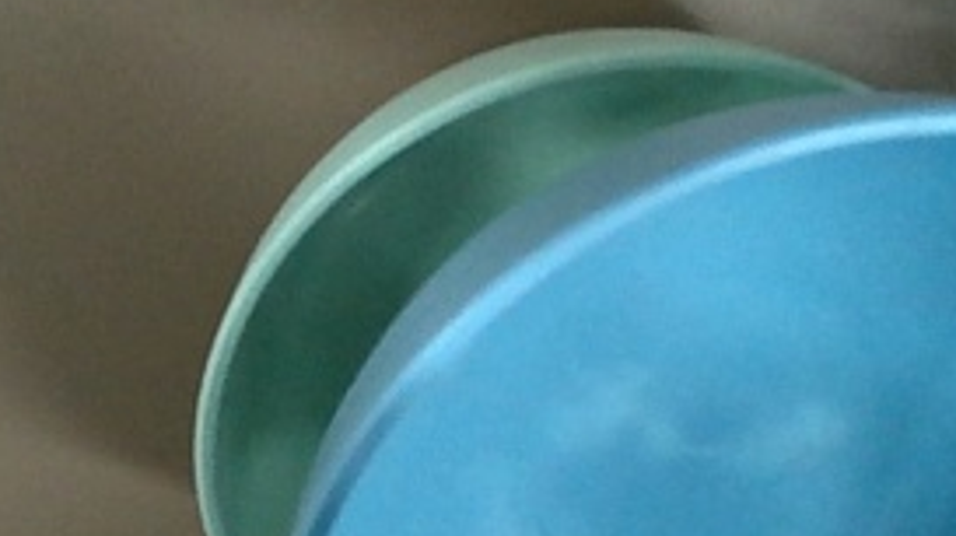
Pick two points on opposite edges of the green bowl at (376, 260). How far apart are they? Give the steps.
Physical span ≈ 9.5 cm
Edges: (194, 452), (691, 36)
Apparent span = √((691 - 194)² + (452 - 36)²) = 648 px
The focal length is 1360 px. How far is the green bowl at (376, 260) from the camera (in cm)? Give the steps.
Distance from the camera = focal length · physical span / apparent span = 1360 · 9.5 / 648 = 19.9 cm
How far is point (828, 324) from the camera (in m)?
0.176
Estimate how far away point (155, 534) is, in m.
0.277
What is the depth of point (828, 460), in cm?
18.7
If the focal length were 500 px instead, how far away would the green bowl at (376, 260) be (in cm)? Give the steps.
Distance from the camera = focal length · physical span / apparent span = 500 · 9.5 / 648 = 7.3 cm
